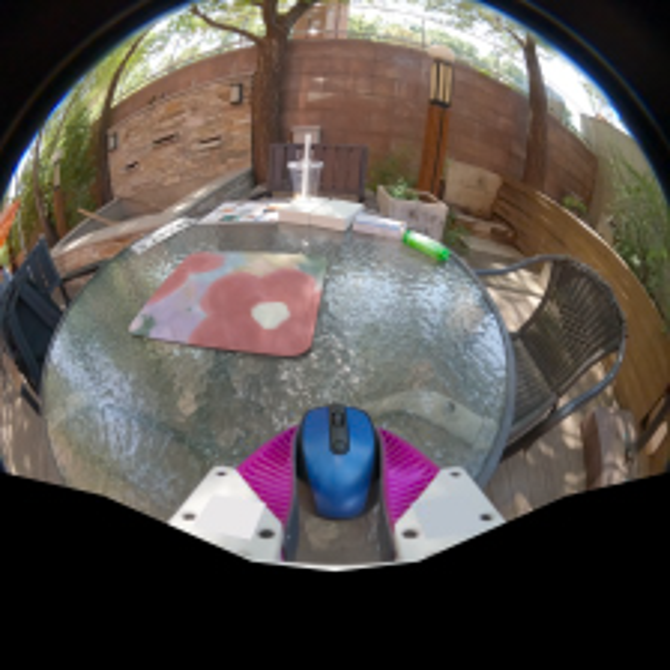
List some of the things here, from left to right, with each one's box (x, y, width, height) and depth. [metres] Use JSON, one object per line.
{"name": "floral mouse pad", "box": [129, 251, 197, 105], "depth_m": 0.319}
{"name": "white box", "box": [278, 197, 84, 33], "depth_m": 0.493}
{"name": "clear plastic cup", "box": [287, 162, 36, 35], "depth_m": 0.532}
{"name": "stone planter", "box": [377, 185, 72, 57], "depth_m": 1.549}
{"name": "green bottle", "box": [404, 230, 48, 30], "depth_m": 0.445}

